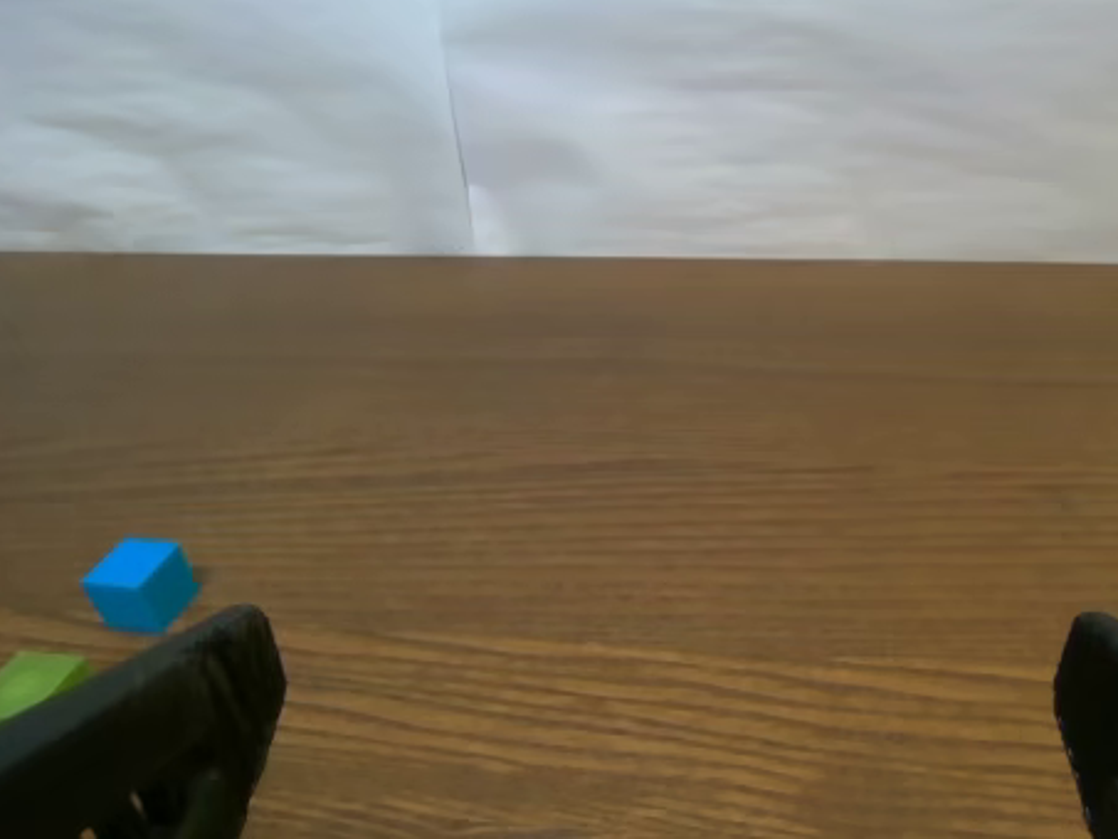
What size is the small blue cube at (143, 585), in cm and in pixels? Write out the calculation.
Actual size ≈ 4.1 cm
Edge pixels: (106, 622), (180, 549)
Apparent size = √((180 - 106)² + (622 - 549)²) = 104 px
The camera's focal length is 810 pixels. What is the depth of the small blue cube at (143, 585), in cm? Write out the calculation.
Distance = focal length · actual size / apparent size = 810 · 4.1 / 104 = 31.9 cm
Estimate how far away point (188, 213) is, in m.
0.663
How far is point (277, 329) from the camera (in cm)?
55.5
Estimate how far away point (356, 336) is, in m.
0.541
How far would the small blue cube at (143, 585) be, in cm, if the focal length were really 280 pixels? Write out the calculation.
Distance = focal length · actual size / apparent size = 280 · 4.1 / 104 = 11.0 cm
